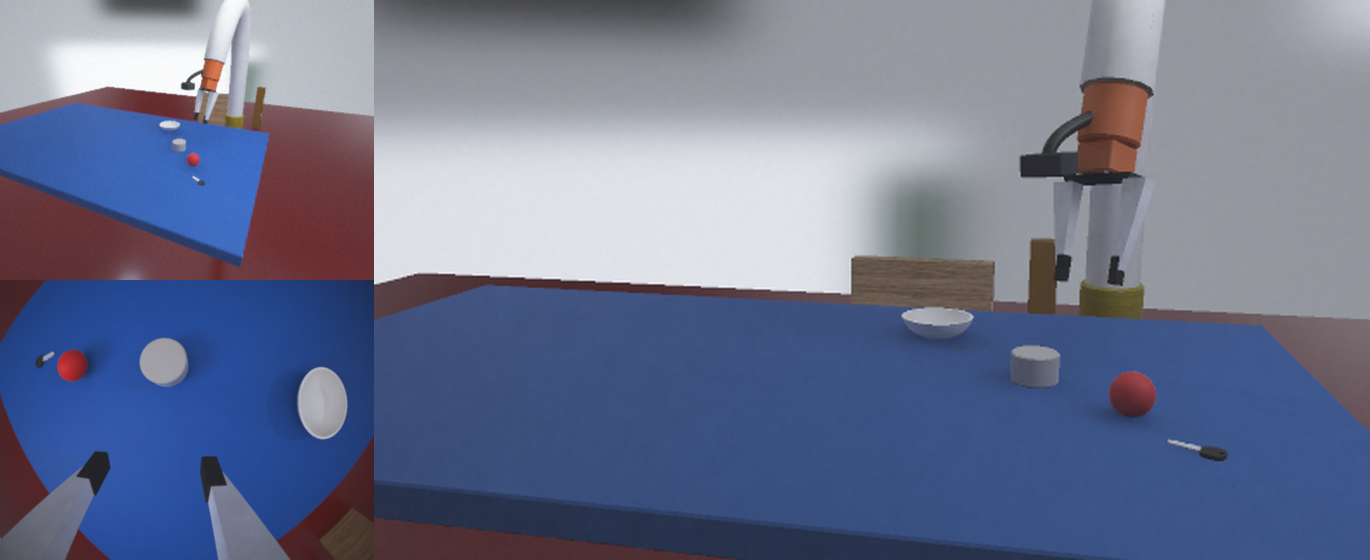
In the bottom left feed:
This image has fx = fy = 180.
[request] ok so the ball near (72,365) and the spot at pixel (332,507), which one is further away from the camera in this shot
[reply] spot at pixel (332,507)
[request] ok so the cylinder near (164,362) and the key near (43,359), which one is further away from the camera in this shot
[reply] key
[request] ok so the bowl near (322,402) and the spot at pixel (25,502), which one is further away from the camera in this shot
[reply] spot at pixel (25,502)
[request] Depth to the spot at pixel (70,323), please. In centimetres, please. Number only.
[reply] 19.6
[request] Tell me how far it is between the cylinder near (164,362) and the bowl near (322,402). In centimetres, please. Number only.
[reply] 19.9
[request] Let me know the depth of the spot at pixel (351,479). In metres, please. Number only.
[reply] 1.094
